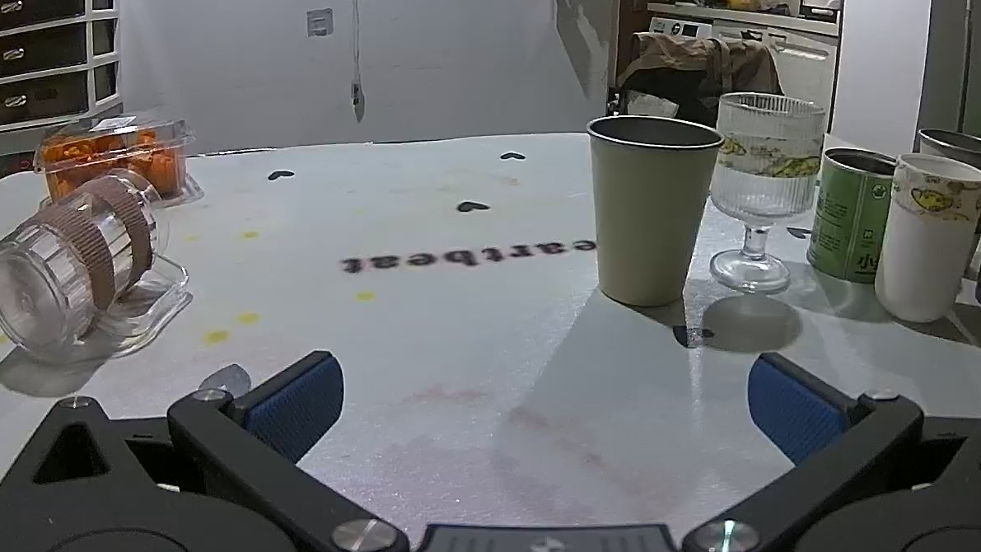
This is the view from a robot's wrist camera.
Prompt: Which side edge of the image is the beige tumbler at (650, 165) not nearer to than the white cup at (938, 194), right or left?
A: left
B: right
Response: B: right

Prompt: If this photo were mirrored left-to-right, would the beige tumbler then appear to the left of the white cup?
A: no
B: yes
Response: A: no

